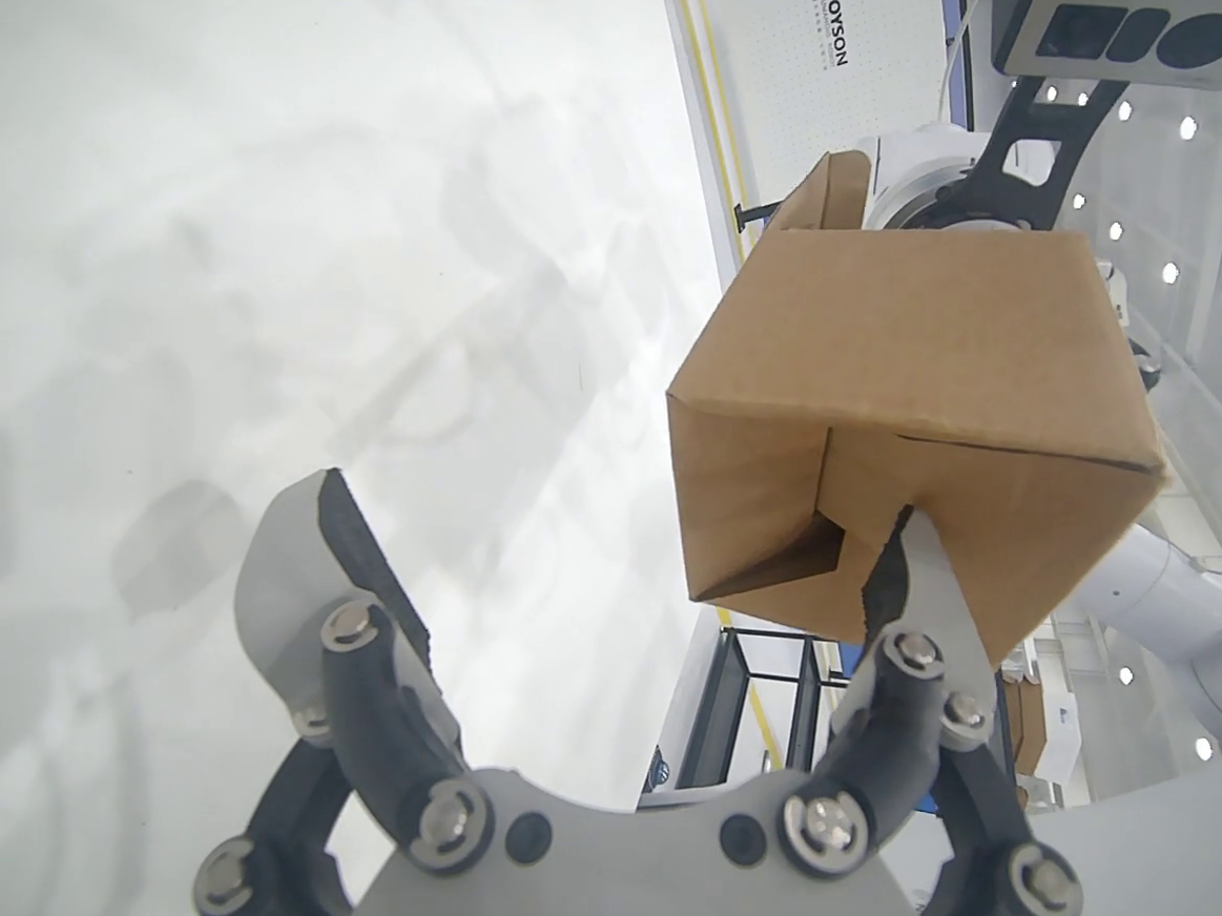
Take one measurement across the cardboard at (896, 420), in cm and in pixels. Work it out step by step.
Real size ≈ 8.2 cm
Opposite edges: (694, 344), (1139, 512)
Size in pixels = √((1139 - 694)² + (512 - 344)²) = 476 px
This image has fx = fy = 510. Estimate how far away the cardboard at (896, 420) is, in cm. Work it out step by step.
Depth = focal length × real size / size in pixels = 510 × 8.2 / 476 = 8.8 cm
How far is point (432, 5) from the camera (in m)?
0.212
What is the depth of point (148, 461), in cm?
12.6
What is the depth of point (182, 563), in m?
0.133
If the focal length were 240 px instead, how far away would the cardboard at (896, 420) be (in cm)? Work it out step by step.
Depth = focal length × real size / size in pixels = 240 × 8.2 / 476 = 4.1 cm
